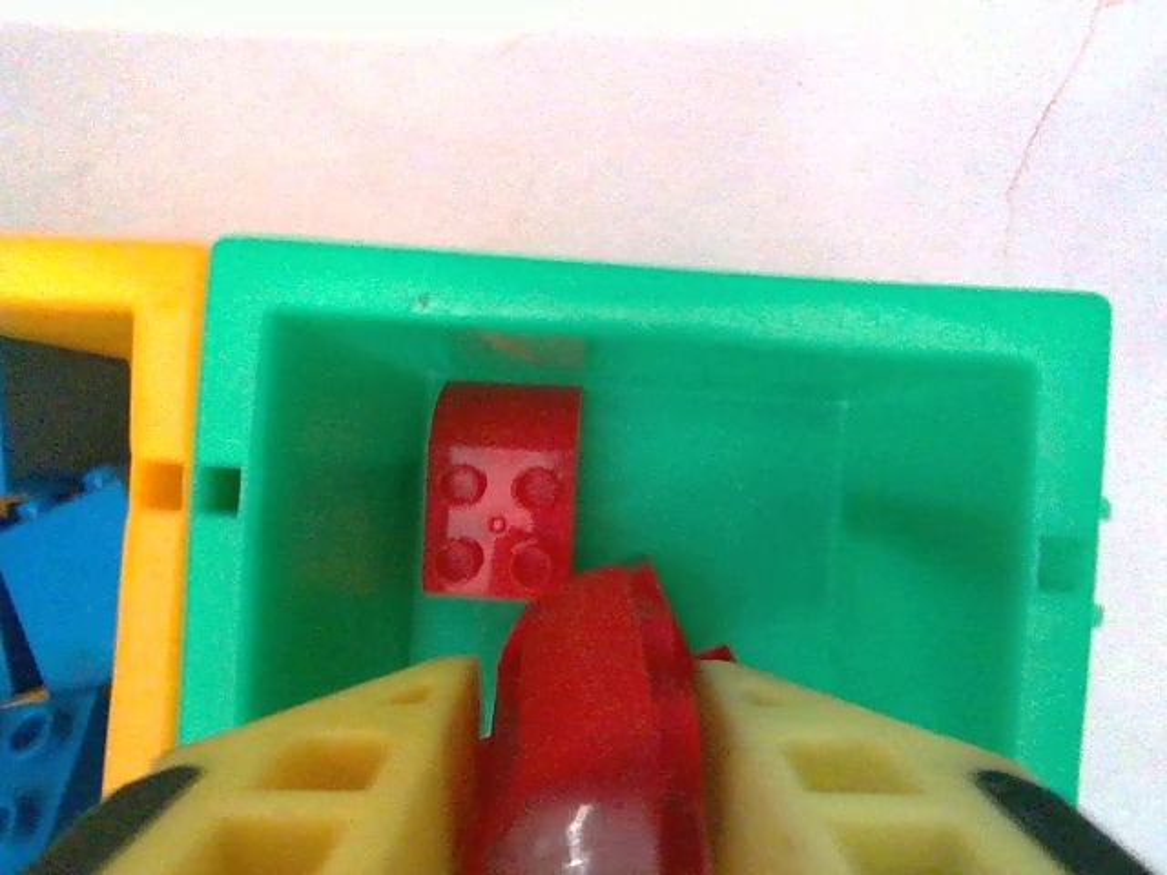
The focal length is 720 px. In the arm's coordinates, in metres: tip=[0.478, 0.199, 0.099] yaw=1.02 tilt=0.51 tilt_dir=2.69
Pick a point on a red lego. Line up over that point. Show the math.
Red lego: at (504, 442)
Going straight down, the gripper lands at: (590, 693)
Offset right in the image ≈ -0.021 m
Offset up in the image ≈ 0.035 m
Image right, in the arm's axes = (cos(yaw), sin(yaw)) = (cos(1.02), sin(1.02)) = (0.523, 0.852)
Image up, in the arm's axes = (-sin(yaw), cos(yaw)) = (-0.852, 0.523)
Move = offset right · image right + offset up · image up = -0.021 · (0.523, 0.852) + 0.035 · (-0.852, 0.523) = (-0.041, 0.000) m
Target = tip + move = (0.478, 0.199) + (-0.041, 0.000) = (0.437, 0.199) m
Distance to move = √((-0.041)² + 0.000²) = 0.041 m
Lined up to begin with (within 0.02 m)? 0.041 ≥ 0.02, so no
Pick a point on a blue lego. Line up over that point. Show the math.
Blue lego: at (62, 551)
Going straight down, the gripper lands at: (590, 693)
Offset right in the image ≈ -0.109 m
Offset up in the image ≈ 0.012 m
Image right, in the arm's axes = (cos(yaw), sin(yaw)) = (cos(1.02), sin(1.02)) = (0.523, 0.852)
Image up, in the arm's axes = (-sin(yaw), cos(yaw)) = (-0.852, 0.523)
Move = offset right · image right + offset up · image up = -0.109 · (0.523, 0.852) + 0.012 · (-0.852, 0.523) = (-0.067, -0.087) m
Target = tip + move = (0.478, 0.199) + (-0.067, -0.087) = (0.411, 0.112) m
Distance to move = √((-0.067)² + (-0.087)²) = 0.110 m
Lined up to begin with (within 0.02 m)? 0.110 ≥ 0.02, so no
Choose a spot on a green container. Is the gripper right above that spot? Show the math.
Green container: at (852, 469)
Going straight down, the gripper lands at: (590, 693)
Offset right in the image ≈ 0.054 m
Offset up in the image ≈ 0.030 m
Image right, in the arm's axes = (cos(yaw), sin(yaw)) = (cos(1.02), sin(1.02)) = (0.523, 0.852)
Image up, in the arm's axes = (-sin(yaw), cos(yaw)) = (-0.852, 0.523)
Move = offset right · image right + offset up · image up = 0.054 · (0.523, 0.852) + 0.030 · (-0.852, 0.523) = (0.003, 0.062) m
Target = tip + move = (0.478, 0.199) + (0.003, 0.062) = (0.481, 0.261) m
Distance to move = √(0.003² + 0.062²) = 0.062 m
Lined up (within 0.02 m)? 0.062 ≥ 0.02, so no
